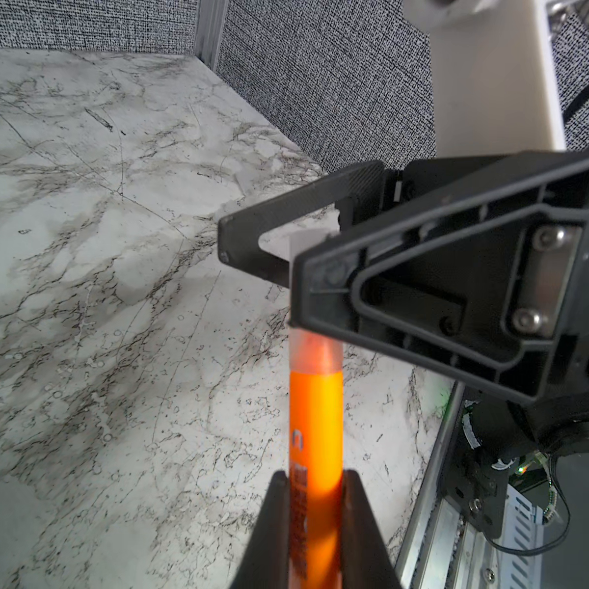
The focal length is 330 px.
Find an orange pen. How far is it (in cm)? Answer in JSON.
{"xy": [316, 423], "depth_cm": 8.5}
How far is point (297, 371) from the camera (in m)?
0.087
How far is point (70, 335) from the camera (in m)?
0.262
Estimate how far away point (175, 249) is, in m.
0.356
